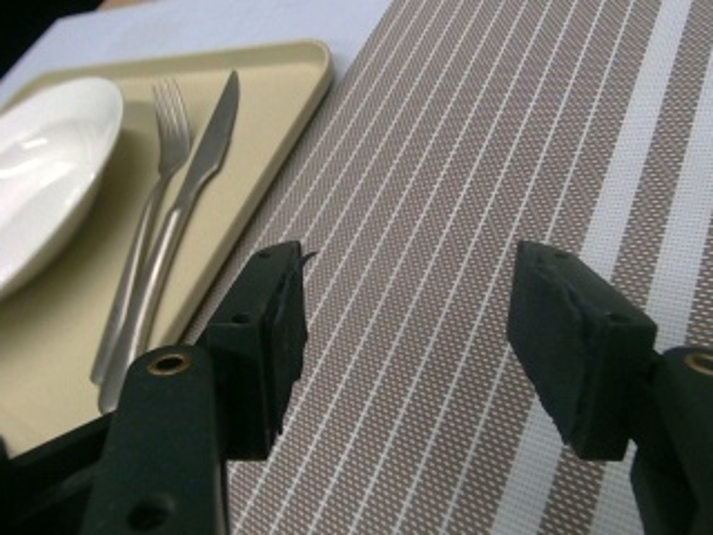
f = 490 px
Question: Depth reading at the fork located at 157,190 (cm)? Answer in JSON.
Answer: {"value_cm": 28.3}

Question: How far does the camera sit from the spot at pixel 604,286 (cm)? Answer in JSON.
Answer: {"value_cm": 8.3}

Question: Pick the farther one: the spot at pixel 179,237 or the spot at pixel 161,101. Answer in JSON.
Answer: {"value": "spot at pixel 161,101"}

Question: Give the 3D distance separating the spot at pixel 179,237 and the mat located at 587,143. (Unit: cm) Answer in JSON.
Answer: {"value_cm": 19.6}

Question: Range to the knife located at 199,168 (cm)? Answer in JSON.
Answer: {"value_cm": 27.7}

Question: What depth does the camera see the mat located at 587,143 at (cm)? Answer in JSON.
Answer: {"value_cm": 18.4}

